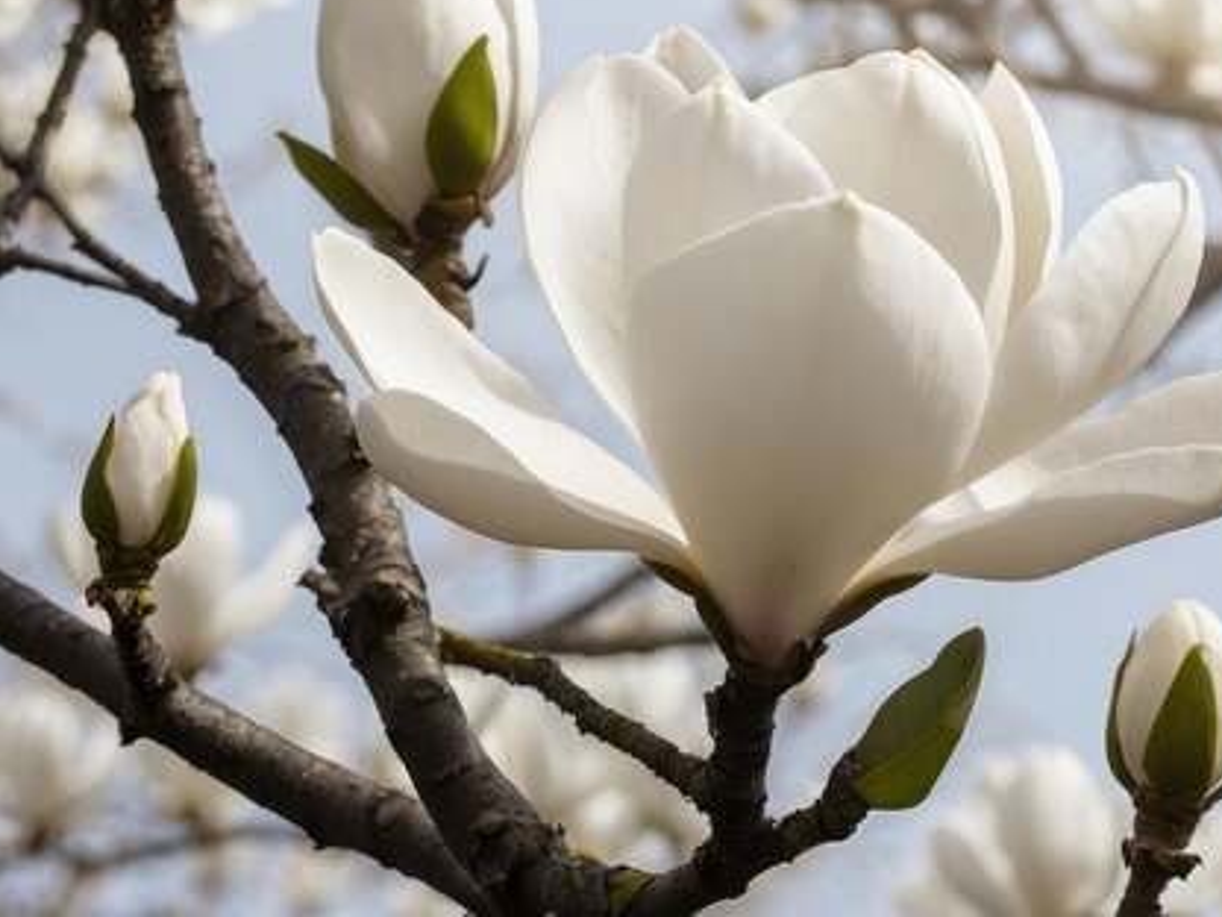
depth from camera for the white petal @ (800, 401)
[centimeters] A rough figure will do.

37

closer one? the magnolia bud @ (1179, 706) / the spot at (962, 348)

spot at (962, 348)

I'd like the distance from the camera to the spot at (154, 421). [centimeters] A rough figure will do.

45

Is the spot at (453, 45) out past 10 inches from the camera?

Yes.

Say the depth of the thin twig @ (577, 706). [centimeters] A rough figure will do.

44

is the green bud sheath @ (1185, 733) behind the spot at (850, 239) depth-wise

Yes.

